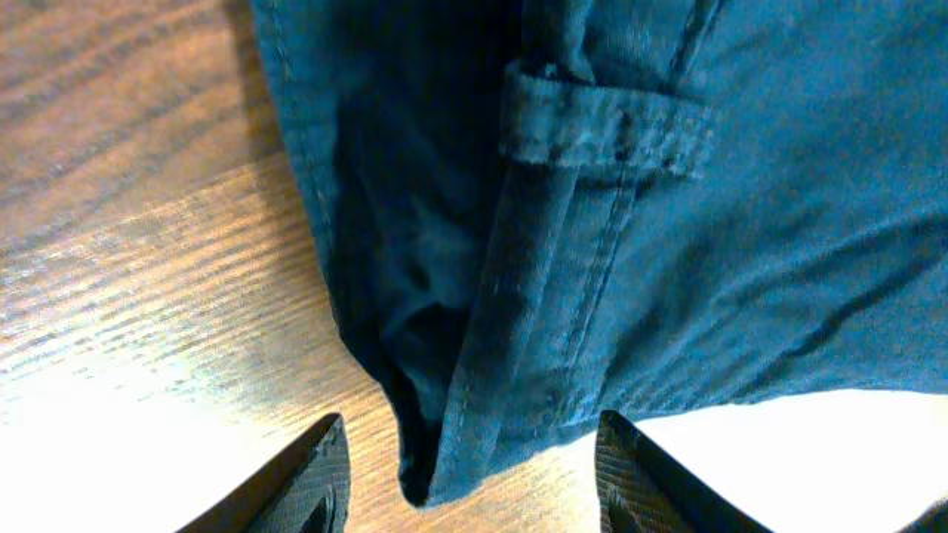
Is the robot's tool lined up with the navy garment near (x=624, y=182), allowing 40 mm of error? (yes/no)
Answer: No
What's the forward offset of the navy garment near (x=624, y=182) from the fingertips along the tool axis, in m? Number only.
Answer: 0.03
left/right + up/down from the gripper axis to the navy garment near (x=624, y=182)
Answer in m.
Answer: right 0.03, up 0.04
